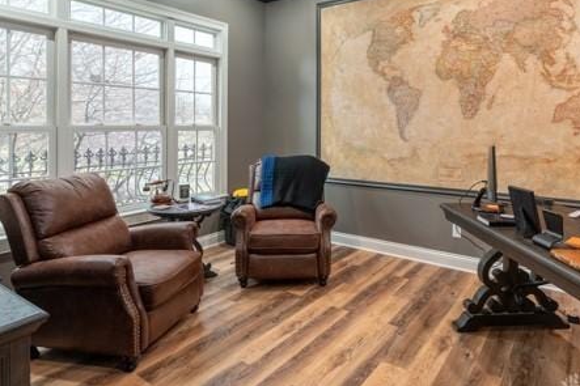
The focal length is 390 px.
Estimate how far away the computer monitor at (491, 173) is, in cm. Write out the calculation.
Edge pixels: (492, 144), (492, 202)
Real size ≈ 36.9 cm
Apparent size = 202 - 144 = 58 px
Distance from the camera = focal length · real size / apparent size = 390 · 36.9 / 58 = 248.1 cm
